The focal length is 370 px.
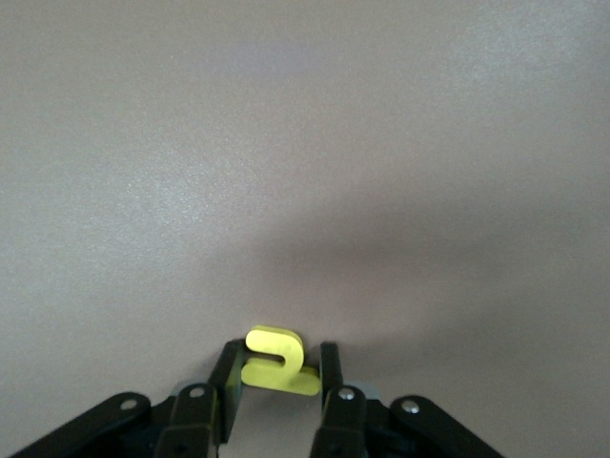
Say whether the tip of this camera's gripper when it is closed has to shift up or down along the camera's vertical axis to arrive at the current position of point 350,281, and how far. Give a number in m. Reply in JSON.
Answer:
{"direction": "up", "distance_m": 0.038}

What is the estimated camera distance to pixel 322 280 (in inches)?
6.22

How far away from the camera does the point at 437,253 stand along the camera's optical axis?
157 mm

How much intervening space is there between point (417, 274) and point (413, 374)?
0.043m

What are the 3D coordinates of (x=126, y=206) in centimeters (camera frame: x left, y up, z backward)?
(7.8, 1.0, -15.9)

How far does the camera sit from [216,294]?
15.9 centimetres

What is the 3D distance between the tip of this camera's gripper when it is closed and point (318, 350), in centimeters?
1.8

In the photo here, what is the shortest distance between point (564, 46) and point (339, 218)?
0.394 ft

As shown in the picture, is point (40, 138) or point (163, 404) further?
point (40, 138)

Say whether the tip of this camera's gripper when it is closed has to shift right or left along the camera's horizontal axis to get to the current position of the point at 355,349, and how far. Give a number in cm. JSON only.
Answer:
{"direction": "right", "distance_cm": 3.2}

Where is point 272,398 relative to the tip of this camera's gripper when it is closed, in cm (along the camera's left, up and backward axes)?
(0.5, -1.3, 0.4)

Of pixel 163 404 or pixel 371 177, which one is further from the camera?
pixel 371 177

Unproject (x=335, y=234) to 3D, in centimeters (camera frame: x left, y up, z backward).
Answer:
(-1.2, -0.2, -15.8)

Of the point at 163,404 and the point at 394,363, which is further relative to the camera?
the point at 394,363

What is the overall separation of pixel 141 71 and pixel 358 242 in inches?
4.68

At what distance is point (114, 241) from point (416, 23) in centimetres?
16.0

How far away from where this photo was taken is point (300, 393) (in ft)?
0.491

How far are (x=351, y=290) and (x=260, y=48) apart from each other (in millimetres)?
110

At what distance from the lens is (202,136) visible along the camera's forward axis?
15.8 centimetres

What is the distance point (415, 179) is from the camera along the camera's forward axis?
15.7cm

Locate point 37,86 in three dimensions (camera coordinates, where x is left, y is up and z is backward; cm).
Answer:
(11.7, 6.2, -15.8)

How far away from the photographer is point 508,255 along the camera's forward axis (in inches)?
6.19

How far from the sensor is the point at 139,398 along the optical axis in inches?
4.46

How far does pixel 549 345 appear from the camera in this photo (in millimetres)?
158

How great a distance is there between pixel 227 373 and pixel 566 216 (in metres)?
0.153
